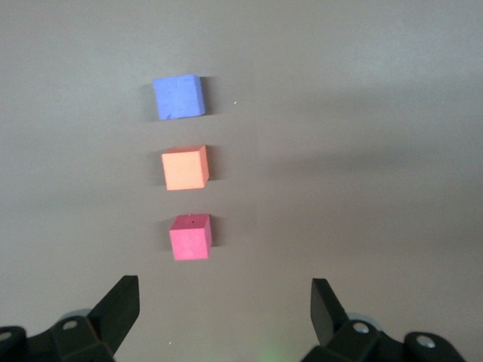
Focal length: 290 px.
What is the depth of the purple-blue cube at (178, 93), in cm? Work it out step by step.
True span: about 5.9 cm
Edges: (176, 76), (181, 117)
Apparent span = sqrt((181 - 176)^2 + (117 - 76)^2) = 41 px
Depth = focal length * true span / apparent span = 290 * 5.9 / 41 = 41.7 cm
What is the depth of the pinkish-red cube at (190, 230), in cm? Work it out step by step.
True span: about 8.0 cm
Edges: (189, 215), (192, 259)
Apparent span = sqrt((192 - 189)^2 + (259 - 215)^2) = 44 px
Depth = focal length * true span / apparent span = 290 * 8.0 / 44 = 52.7 cm
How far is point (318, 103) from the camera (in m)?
0.48
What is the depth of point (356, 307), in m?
0.61
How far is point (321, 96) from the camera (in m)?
0.48
